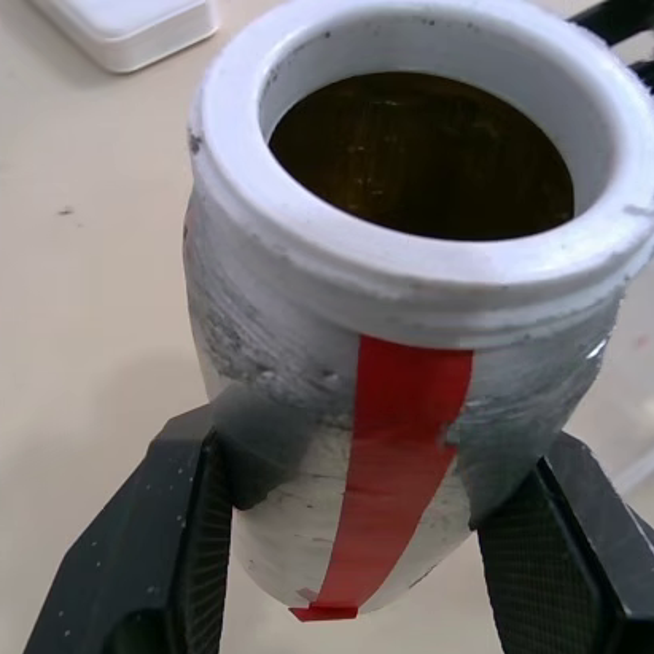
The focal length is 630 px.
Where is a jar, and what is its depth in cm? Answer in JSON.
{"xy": [436, 182], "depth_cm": 7.5}
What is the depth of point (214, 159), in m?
0.05
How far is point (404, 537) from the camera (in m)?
0.08
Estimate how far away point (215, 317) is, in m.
0.06
